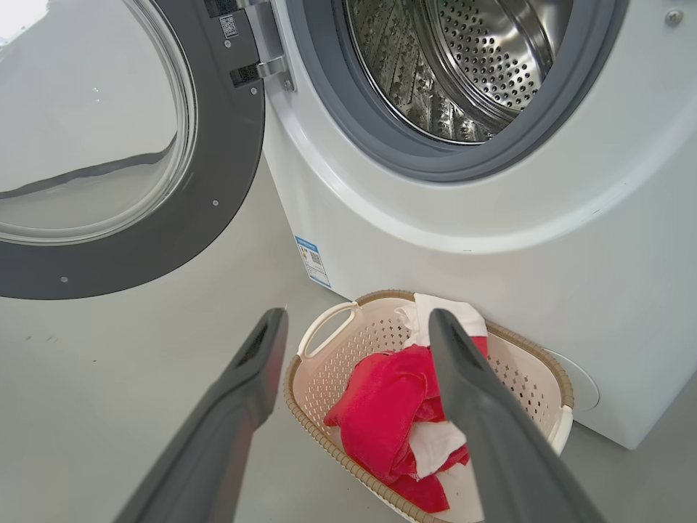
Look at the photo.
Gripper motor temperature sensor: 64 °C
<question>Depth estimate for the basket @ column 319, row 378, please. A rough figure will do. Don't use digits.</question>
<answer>four hundred eighty millimetres</answer>
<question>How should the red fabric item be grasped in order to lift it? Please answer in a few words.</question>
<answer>Pinch a fold and lift gently.</answer>
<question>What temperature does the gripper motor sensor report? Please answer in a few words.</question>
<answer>64 °C</answer>
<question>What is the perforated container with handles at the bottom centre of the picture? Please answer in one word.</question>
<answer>Basket</answer>
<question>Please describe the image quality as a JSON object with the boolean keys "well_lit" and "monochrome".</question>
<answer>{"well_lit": true, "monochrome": false}</answer>
